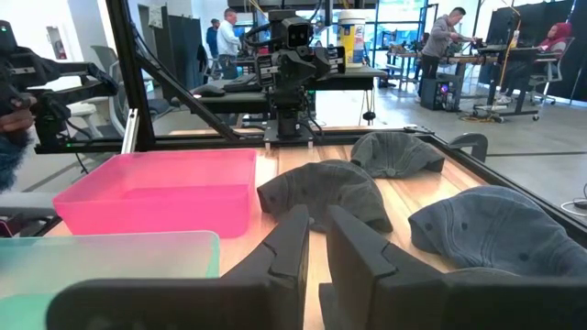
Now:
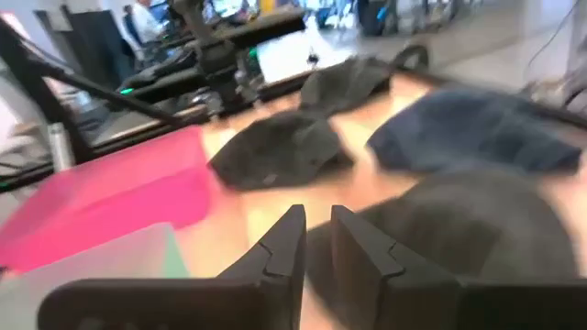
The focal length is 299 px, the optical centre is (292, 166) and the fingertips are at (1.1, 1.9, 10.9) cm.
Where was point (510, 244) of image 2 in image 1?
out of view
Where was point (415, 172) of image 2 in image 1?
[449, 261]
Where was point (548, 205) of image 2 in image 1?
out of view
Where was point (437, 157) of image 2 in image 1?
[475, 253]
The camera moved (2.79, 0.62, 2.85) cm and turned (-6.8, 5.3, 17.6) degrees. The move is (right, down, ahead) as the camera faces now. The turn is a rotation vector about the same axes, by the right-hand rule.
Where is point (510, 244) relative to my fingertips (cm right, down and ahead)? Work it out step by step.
Match in image 1: out of view, so can't triangulate
Depth ≈ 20.2 cm
Right of the camera ≈ 14.9 cm
Down from the camera ≈ 5.3 cm
Offset = (right, down, depth) - fingertips = (14.9, 5.3, 20.2) - (1.1, 1.9, 10.9) = (13.8, 3.4, 9.3) cm
Would closing now pinch that exact spot? no
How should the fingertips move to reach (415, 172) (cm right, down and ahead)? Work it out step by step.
Match in image 1: (449, 261)
Lens distortion: small, but the shift is too small to rely on once the turn is undone
Depth ≈ 33.5 cm
Right of the camera = (x - centre x) · depth / focal length = (415 - 292) · 33.5 / 299 = 13.8 cm
Down from the camera = (y - centre y) · depth / focal length = (172 - 166) · 33.5 / 299 = 0.7 cm
Offset = (right, down, depth) - fingertips = (13.8, 0.7, 33.5) - (1.1, 1.9, 10.9) = (12.7, -1.2, 22.6) cm
Would closing now pinch that exact spot? no
